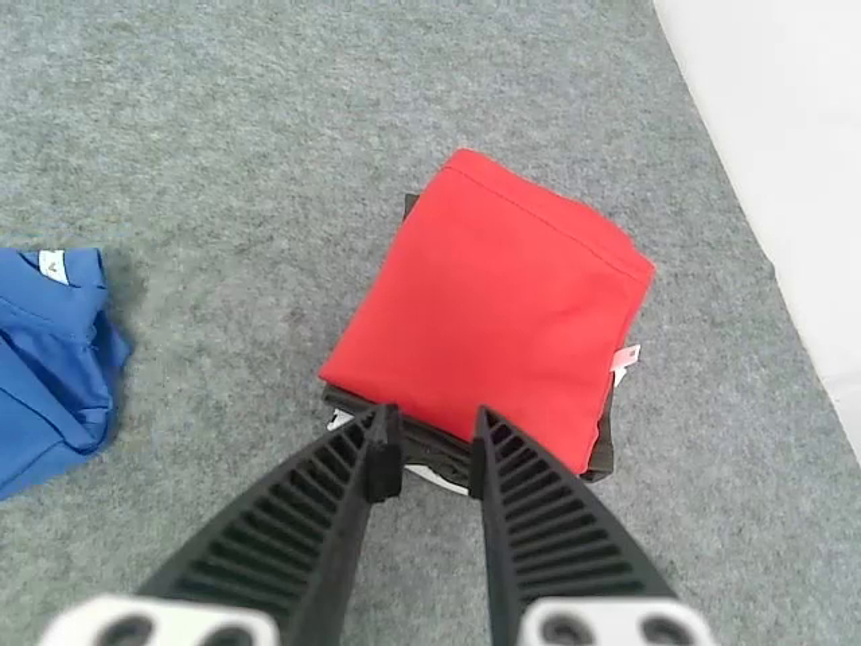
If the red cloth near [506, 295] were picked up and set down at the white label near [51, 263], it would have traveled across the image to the left.
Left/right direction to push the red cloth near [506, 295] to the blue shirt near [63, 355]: left.
